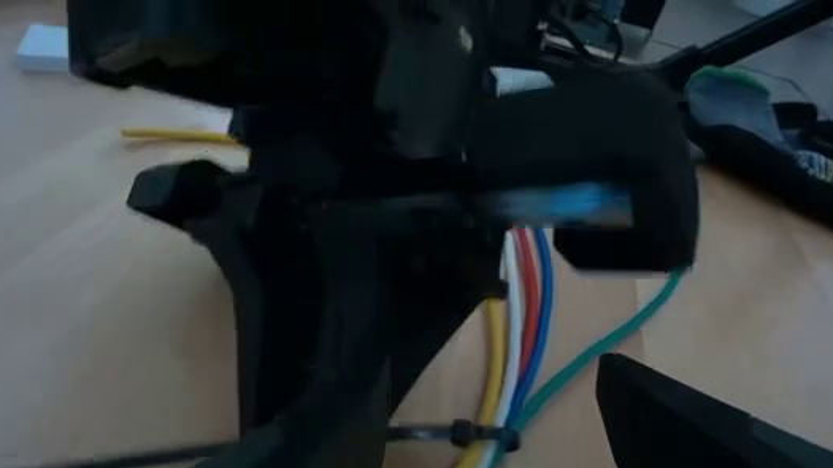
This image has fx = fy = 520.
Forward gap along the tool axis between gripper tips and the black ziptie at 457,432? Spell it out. Five centimetres
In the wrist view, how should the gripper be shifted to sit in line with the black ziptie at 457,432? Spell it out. One centimetre to the left, five centimetres down
